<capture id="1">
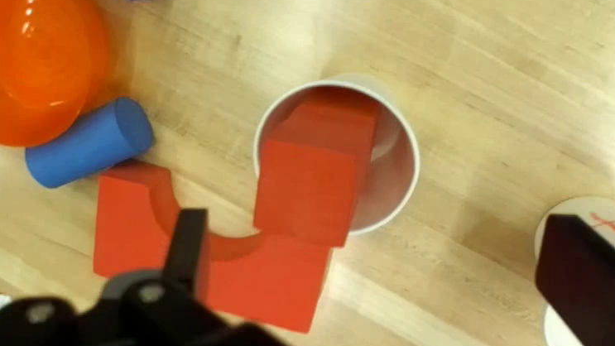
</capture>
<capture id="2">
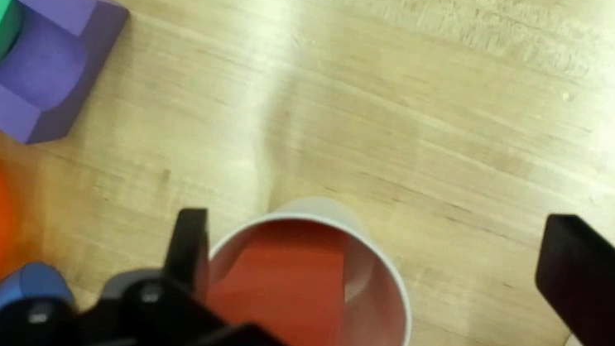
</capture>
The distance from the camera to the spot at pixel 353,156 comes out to 30.0 cm.
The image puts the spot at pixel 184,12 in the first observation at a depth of 37.3 cm.
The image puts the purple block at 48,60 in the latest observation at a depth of 28.5 cm.
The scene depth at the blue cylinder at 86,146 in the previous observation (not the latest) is 36.8 cm.
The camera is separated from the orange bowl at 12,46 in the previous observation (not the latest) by 39.7 cm.
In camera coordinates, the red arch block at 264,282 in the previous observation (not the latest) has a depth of 37.9 cm.
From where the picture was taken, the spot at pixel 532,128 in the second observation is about 29.0 cm away.
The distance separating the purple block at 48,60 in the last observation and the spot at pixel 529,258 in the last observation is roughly 25.0 cm.
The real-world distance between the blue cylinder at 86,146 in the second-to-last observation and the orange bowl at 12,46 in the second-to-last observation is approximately 9.7 cm.
